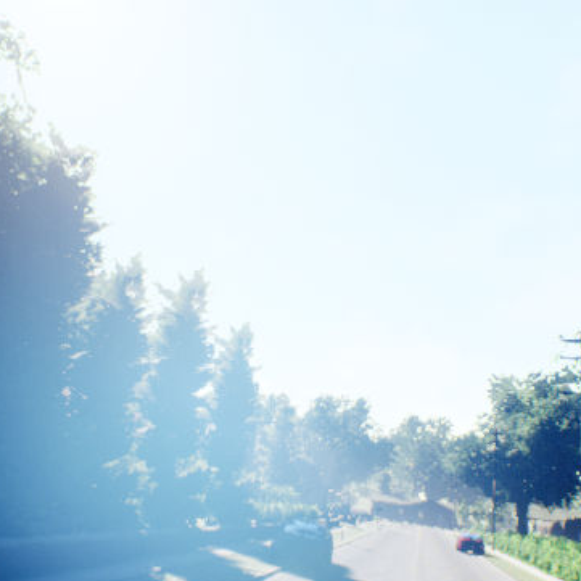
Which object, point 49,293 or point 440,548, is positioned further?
point 440,548

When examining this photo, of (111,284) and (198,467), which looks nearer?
(111,284)

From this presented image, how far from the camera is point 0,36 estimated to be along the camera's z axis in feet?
51.9

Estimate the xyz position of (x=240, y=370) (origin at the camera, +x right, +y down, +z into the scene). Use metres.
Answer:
(-2.59, 4.13, 25.23)

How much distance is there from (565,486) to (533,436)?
23.4 ft

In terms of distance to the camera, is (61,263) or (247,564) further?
(247,564)

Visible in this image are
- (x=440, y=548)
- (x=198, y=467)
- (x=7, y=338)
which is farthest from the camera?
(x=440, y=548)

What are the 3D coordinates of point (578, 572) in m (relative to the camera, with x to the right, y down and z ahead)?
(13.97, 13.91, 25.10)

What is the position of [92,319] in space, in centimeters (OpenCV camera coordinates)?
(-545, 84, 1360)

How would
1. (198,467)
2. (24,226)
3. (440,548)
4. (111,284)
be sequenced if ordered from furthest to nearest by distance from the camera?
(440,548)
(198,467)
(111,284)
(24,226)

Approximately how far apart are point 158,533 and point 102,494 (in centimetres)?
296

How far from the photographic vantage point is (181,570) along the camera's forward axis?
42.7 feet

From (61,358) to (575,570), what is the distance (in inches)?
1134

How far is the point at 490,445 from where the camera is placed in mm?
68759

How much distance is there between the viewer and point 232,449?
80.6 feet

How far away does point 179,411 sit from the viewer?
61.4 feet

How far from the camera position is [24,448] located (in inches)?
419

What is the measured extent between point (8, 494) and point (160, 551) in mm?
7118

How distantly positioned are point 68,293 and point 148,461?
8.66 m

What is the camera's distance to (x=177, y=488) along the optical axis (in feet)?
54.8

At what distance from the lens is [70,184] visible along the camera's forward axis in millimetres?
13271

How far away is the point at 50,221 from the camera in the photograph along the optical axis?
1272cm

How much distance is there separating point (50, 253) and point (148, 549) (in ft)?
30.9
